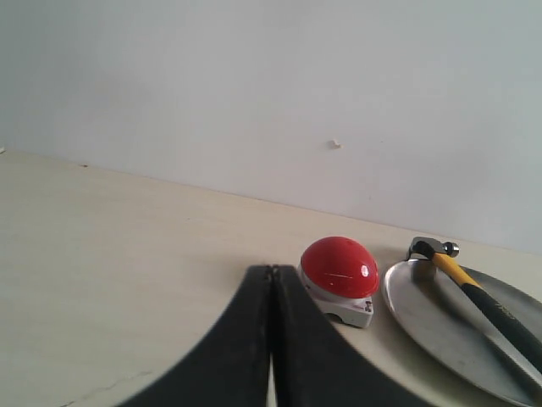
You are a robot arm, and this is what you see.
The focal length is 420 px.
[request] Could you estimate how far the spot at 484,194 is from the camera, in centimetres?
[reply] about 72.2 centimetres
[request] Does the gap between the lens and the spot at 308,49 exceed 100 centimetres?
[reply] no
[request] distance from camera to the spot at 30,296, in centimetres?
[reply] about 40.3 centimetres
